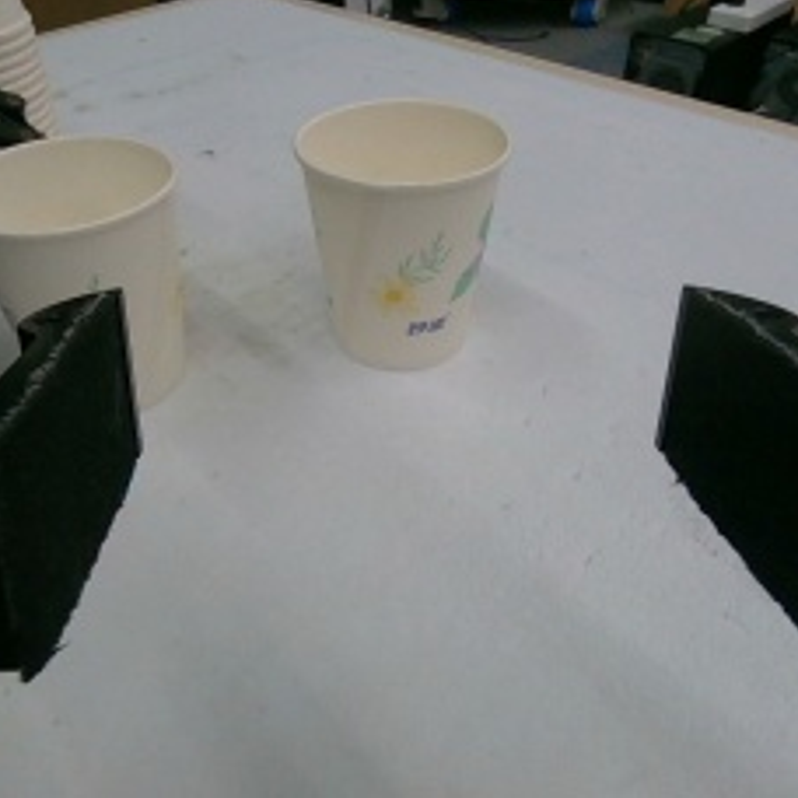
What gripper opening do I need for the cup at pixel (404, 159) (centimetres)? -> I'd say 5.8 centimetres.
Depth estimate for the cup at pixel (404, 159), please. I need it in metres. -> Roughly 0.287 metres.
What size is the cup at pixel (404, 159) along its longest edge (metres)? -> It's about 0.097 metres long.
